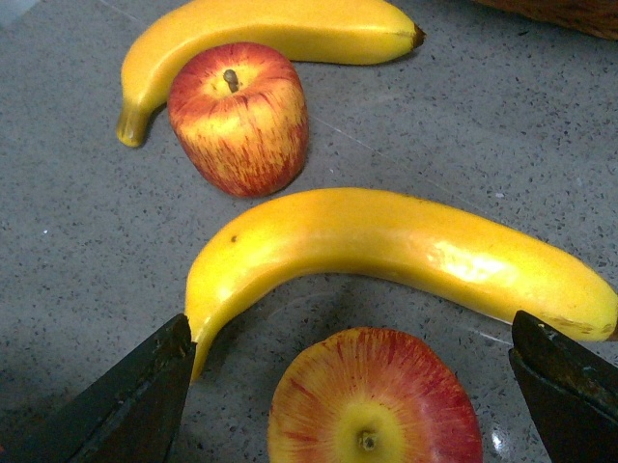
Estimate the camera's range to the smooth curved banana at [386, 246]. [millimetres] About 163mm
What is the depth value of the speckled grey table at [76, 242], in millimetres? About 228mm
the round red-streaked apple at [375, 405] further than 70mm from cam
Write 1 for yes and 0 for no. 1
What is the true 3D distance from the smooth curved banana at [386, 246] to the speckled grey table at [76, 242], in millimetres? About 184mm
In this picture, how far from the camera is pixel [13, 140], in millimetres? About 273mm
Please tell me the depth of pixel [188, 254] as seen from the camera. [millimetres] About 214mm
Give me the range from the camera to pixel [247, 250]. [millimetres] About 171mm
